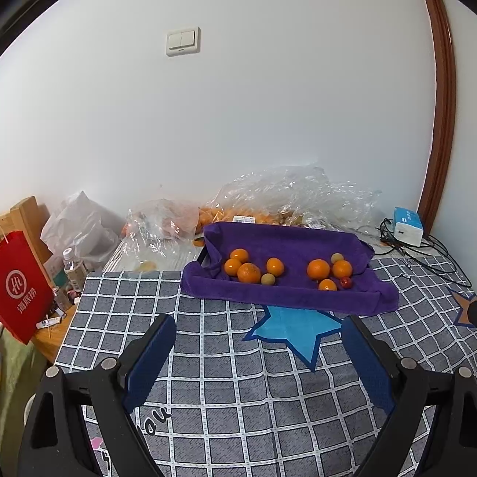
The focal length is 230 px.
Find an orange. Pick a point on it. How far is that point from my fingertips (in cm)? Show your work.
Where the fingertips would meet: at (258, 313), depth ~ 13.1 cm
Orange: at (318, 269), depth ~ 39.0 cm
Ahead = object depth - fingertip depth = 39.0 - 13.1 = 25.9 cm
Right of the fingertips ~ 10.5 cm
Down from the fingertips ~ -0.8 cm
Distance = sqrt(ahead**2 + right**2 + down**2) = sqrt(25.9**2 + 10.5**2 + (-0.8)**2) = 28.0 cm
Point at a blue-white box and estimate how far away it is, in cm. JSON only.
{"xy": [408, 229], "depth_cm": 52.5}
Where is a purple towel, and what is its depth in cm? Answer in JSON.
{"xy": [295, 246], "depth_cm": 50.2}
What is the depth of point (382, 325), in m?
0.323
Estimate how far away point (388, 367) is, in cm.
6.5
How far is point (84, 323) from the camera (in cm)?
28.9
